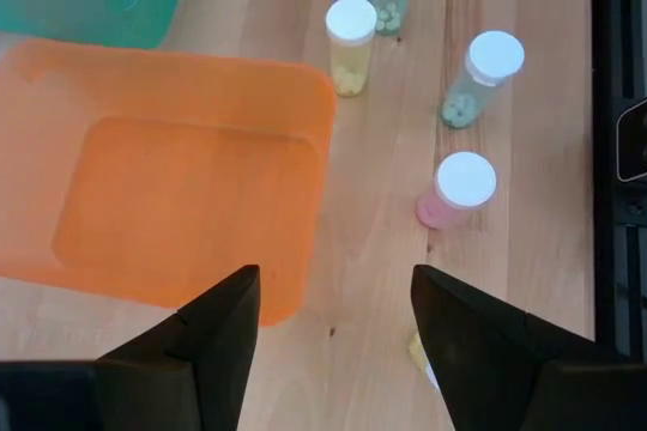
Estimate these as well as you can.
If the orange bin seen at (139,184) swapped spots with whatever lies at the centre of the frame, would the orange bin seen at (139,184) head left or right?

right

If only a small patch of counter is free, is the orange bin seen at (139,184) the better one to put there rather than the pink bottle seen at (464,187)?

no

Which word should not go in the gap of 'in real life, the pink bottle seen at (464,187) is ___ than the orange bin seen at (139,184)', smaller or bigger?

bigger

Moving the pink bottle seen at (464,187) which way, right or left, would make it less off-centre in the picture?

left

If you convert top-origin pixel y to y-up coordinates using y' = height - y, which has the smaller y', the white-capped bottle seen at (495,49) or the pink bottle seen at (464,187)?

the pink bottle

